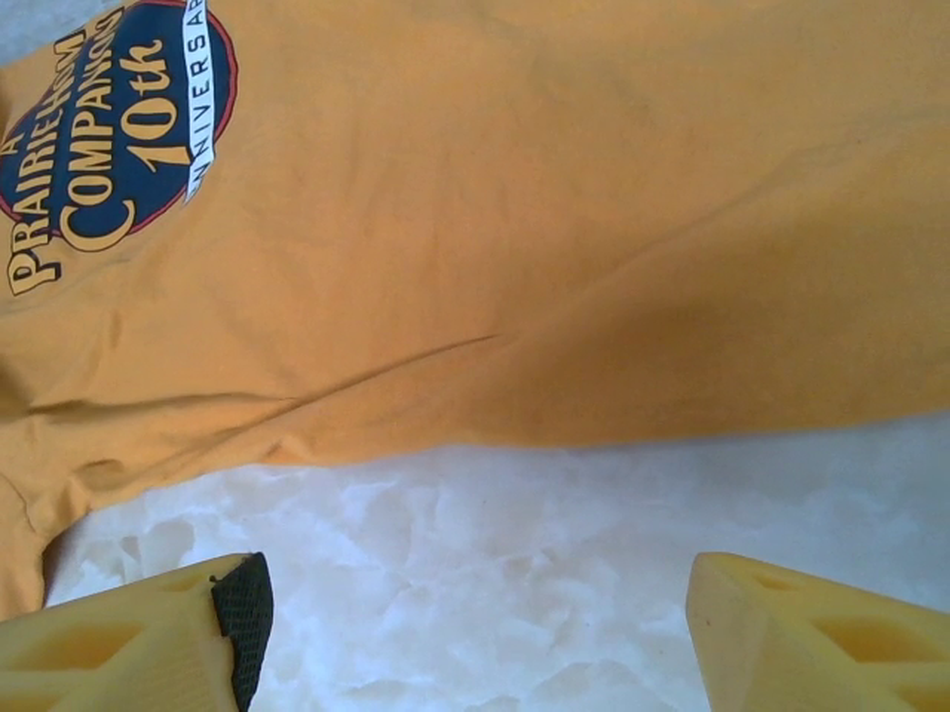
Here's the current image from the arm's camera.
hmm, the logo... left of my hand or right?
Left

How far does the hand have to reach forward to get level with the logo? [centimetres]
27.6 cm

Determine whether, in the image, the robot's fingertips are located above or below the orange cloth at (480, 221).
Below

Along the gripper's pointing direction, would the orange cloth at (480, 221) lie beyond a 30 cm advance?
No

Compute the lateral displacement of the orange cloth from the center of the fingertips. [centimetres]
Right by 0.2 cm

